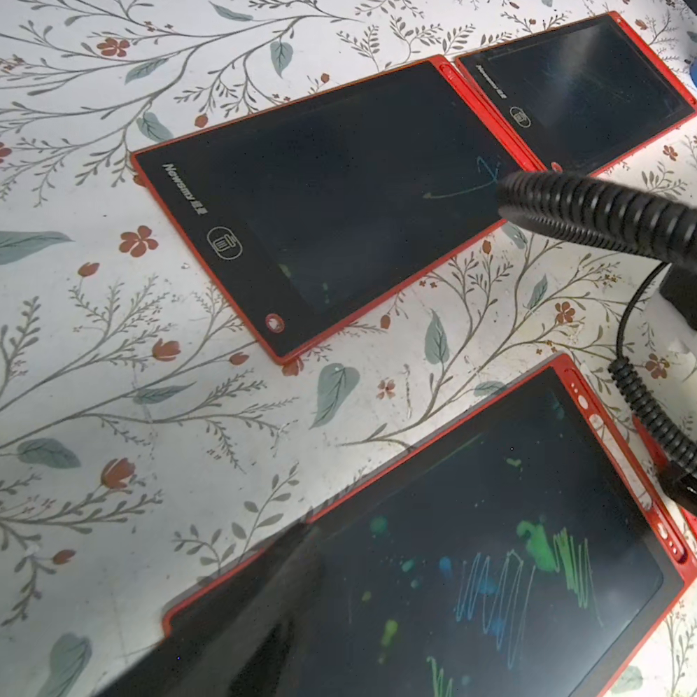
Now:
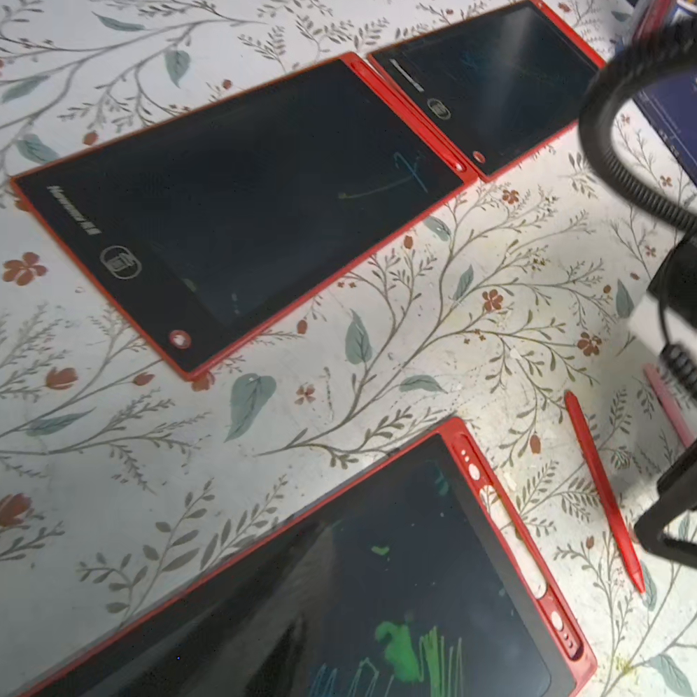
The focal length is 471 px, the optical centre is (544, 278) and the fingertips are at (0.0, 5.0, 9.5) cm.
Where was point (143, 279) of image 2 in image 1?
[244, 261]
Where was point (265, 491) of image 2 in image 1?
[345, 482]
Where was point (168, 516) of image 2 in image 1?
[256, 496]
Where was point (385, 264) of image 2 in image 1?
[465, 266]
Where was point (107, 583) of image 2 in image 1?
[198, 557]
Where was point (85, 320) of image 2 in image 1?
[189, 296]
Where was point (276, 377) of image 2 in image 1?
[360, 369]
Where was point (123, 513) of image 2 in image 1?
[216, 488]
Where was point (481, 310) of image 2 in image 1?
[554, 321]
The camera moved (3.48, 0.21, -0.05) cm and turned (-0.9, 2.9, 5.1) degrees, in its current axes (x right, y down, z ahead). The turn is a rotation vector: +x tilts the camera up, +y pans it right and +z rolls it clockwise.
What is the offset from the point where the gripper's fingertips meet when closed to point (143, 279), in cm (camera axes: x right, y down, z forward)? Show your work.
Same point in image 1: (244, 261)
Lens distortion: small
With the camera's turn undone = (244, 261) rotated by (0.9, -2.9, -5.1) degrees = (209, 282)
Disparity in x = 209 − 143 = 66 px
Pixels from centre = 209 − 544 = -335 px
Depth = (focal length × move right − pixels from centre × move ahead) ÷ disparity = (471 × 3.48 − (-335) × (-0.05)) ÷ 66 = (1639.08 − 16.75) ÷ 66 = 1622.33 ÷ 66 = 24.6 cm
Right of the camera = (x − centre x) × depth ÷ focal length = (143 − 544) × 24.6 ÷ 471 = -20.9 cm
Down from the camera = (y − centre y) × depth ÷ focal length = (279 − 278) × 24.6 ÷ 471 = 0.1 cm
Offset = (right, down, depth) − fingertips = (-20.9, 0.1, 24.6) − (0.0, 5.0, 9.5) = (-20.9, -4.9, 15.1) cm
If I closed now, would that point be between the fingertips? no
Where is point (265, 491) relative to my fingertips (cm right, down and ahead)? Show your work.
Same point in image 1: (345, 482)
Lens distortion: small
With the camera's turn undone = (345, 482) rotated by (0.9, -2.9, -5.1) degrees = (337, 496)
Disparity in x = 337 − 265 = 72 px
Pixels from centre = 337 − 544 = -207 px
Depth = (focal length × move right − pixels from centre × move ahead) ÷ disparity = (471 × 3.48 − (-207) × (-0.05)) ÷ 72 = (1639.08 − 10.35) ÷ 72 = 1628.73 ÷ 72 = 22.6 cm
Right of the camera ≈ -13.4 cm
Down from the camera ≈ 9.6 cm
Offset = (right, down, depth) − fingertips = (-13.4, 9.6, 22.6) − (0.0, 5.0, 9.5) = (-13.4, 4.6, 13.1) cm
If I closed now, would that point be between the fingertips? no
